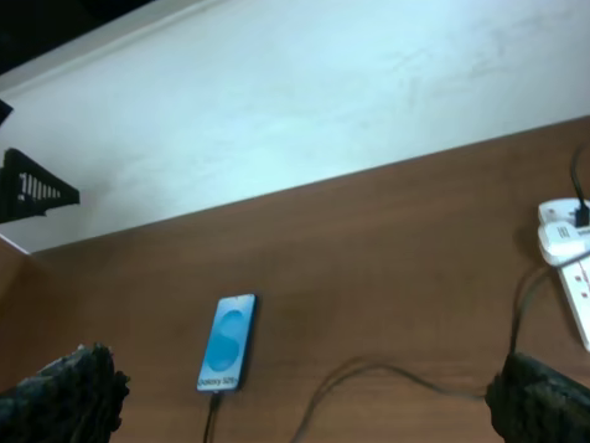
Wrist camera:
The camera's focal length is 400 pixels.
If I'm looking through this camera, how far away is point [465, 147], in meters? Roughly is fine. 0.71 meters.
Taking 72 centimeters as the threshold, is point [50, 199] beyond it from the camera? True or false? False.
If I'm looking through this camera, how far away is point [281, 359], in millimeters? 580 millimeters.
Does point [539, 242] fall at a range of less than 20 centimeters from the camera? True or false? False.
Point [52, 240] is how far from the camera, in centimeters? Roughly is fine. 107 centimeters.
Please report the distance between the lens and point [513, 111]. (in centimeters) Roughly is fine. 65 centimeters.
